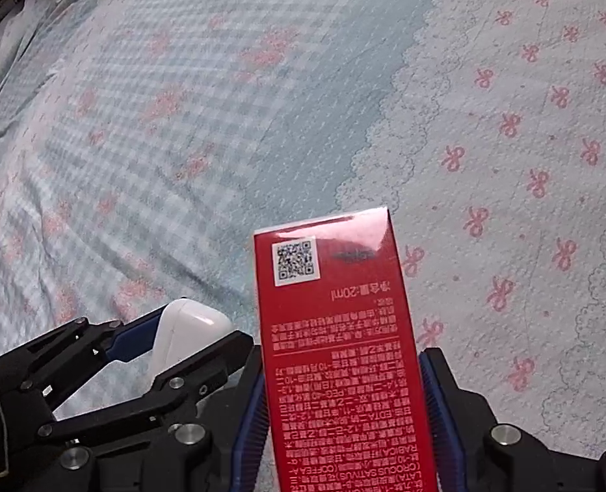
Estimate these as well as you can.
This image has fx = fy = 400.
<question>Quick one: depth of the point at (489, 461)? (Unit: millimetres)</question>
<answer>68 millimetres</answer>
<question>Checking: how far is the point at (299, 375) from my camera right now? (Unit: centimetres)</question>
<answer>9.9 centimetres</answer>
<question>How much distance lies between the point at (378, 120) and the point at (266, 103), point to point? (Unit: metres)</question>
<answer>0.087 metres</answer>
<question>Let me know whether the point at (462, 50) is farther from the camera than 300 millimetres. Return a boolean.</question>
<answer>false</answer>
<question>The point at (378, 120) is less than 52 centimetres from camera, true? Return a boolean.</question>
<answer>true</answer>
